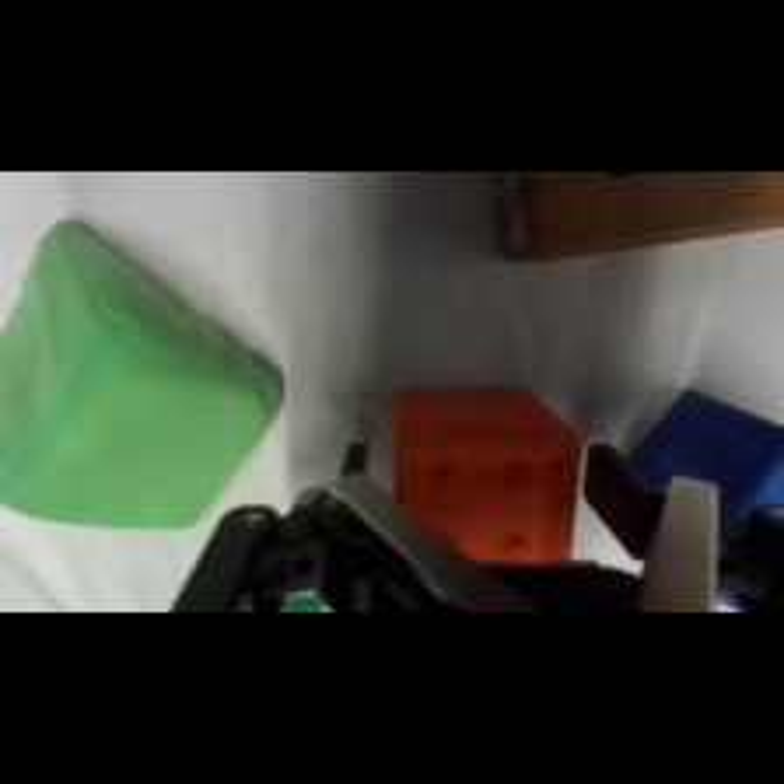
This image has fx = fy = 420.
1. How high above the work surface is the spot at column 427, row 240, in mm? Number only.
0
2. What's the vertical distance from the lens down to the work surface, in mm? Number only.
166
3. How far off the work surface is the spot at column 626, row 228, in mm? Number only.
38
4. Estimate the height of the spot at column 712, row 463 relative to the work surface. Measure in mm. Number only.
33
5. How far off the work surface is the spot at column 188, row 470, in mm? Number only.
27
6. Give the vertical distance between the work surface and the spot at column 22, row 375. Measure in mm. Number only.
32
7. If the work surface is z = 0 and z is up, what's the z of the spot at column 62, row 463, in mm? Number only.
44
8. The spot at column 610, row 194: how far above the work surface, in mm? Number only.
37
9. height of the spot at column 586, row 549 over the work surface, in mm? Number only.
0
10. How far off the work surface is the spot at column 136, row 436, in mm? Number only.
39
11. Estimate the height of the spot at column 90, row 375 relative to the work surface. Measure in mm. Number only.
45
